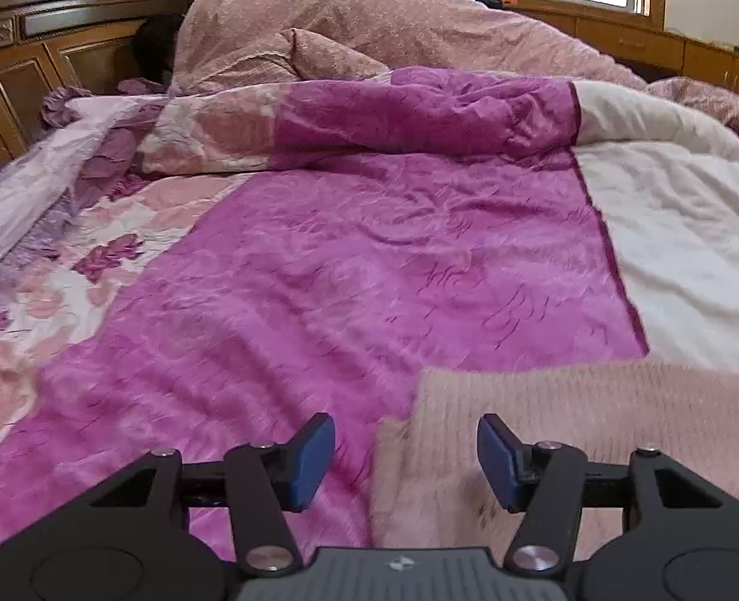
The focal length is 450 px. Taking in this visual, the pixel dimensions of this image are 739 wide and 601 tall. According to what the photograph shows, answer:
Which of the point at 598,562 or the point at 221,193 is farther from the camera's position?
the point at 221,193

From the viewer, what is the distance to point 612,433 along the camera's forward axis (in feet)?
0.640

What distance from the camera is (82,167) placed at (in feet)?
1.682

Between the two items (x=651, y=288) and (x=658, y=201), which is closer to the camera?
(x=651, y=288)

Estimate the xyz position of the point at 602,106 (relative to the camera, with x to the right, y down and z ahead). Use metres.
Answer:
(0.298, -0.258, 0.492)

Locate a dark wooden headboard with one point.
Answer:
(1, 42)

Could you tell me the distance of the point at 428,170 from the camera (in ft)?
1.596

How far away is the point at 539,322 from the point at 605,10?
2391mm

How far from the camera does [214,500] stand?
0.295 feet

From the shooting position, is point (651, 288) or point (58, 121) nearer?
point (651, 288)

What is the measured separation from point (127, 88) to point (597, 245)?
4.119 ft

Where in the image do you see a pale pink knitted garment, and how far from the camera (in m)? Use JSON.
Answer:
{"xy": [645, 434], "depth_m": 0.192}

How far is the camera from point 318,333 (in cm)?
28.2

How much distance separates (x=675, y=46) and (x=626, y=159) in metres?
1.954

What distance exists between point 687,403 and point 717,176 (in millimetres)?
383

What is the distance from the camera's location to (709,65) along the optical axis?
1.533 metres

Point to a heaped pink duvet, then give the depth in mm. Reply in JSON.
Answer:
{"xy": [379, 24], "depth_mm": 813}

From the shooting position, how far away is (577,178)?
0.490m

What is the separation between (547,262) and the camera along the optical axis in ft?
1.147

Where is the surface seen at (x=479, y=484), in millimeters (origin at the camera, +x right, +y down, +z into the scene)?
(43, 74, 167)
